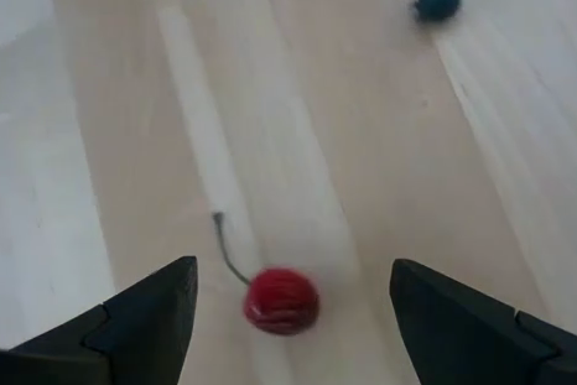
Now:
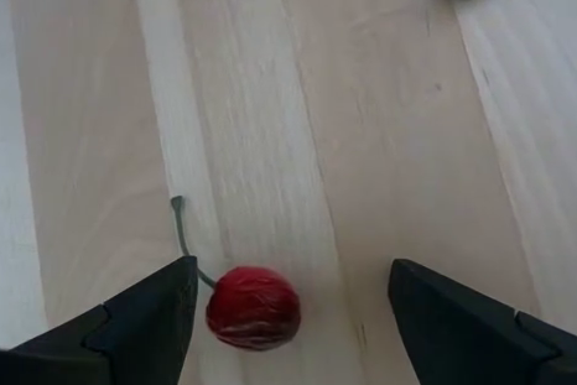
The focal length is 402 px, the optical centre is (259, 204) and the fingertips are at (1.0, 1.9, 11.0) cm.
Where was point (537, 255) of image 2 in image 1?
[533, 250]
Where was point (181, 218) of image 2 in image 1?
[221, 229]
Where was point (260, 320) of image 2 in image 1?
[287, 310]
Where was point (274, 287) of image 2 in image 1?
[294, 284]
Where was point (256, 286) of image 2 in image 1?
[280, 283]
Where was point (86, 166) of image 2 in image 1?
[142, 196]
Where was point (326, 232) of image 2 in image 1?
[343, 234]
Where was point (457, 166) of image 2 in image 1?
[449, 170]
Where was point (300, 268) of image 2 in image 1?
[323, 266]
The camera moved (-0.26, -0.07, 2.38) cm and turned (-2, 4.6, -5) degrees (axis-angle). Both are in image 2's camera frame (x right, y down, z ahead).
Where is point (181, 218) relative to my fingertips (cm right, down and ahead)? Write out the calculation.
Same point in image 1: (221, 229)
Lens distortion: small
Without the rotation = (221, 229) rotated by (2, -4.6, 5) degrees = (187, 210)
Disparity in y = 210 - 218 = -8 px, too small to triangulate
Depth: about 12.1 cm
Right of the camera = (x - centre x) * depth / focal length = (181 - 259) * 12.1 / 402 = -2.3 cm
Down from the camera = (y - centre y) * depth / focal length = (218 - 204) * 12.1 / 402 = 0.4 cm
From the fingertips = (right, down, depth) - fingertips = (-2.3, 0.4, 12.1) - (1.0, 1.9, 11.0) = (-3.3, -1.5, 1.1) cm
Between the fingers? no
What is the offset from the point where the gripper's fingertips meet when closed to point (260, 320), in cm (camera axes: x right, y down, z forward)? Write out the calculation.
Same point in image 1: (287, 310)
Lens distortion: small
Without the rotation = (287, 310) rotated by (2, -4.6, 5) degrees = (246, 296)
Disparity in y = 296 - 320 = -24 px
Pixels from centre = 296 - 204 = 92 px
Depth = (focal length * move down - pixels from centre * move ahead) / disparity = (402 * (-0.07) - 92 * 2.38) / (-24) = (-28.14 - 218.96) / (-24) = -247.1 / (-24) = 10.3 cm
Right of the camera = (x - centre x) * depth / focal length = (260 - 259) * 10.3 / 402 = 0.0 cm
Down from the camera = (y - centre y) * depth / focal length = (320 - 204) * 10.3 / 402 = 3.0 cm
From the fingertips = (right, down, depth) - fingertips = (0.0, 3.0, 10.3) - (1.0, 1.9, 11.0) = (-1.0, 1.1, -0.7) cm
Between the fingers? yes
